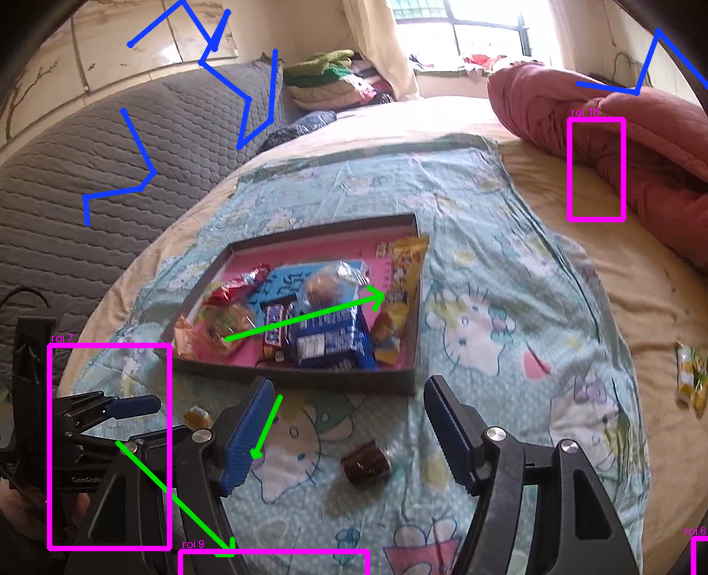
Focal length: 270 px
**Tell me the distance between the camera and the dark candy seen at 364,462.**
15.2 cm

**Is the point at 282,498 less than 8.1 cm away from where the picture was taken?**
no

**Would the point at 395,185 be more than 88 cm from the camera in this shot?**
no

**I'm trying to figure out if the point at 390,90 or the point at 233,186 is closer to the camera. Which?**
the point at 233,186

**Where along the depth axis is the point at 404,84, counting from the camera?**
167.0 cm

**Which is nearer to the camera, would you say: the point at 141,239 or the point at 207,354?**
the point at 207,354

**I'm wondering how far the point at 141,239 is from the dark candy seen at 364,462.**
83.0 cm

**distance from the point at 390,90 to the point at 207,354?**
237.1 cm

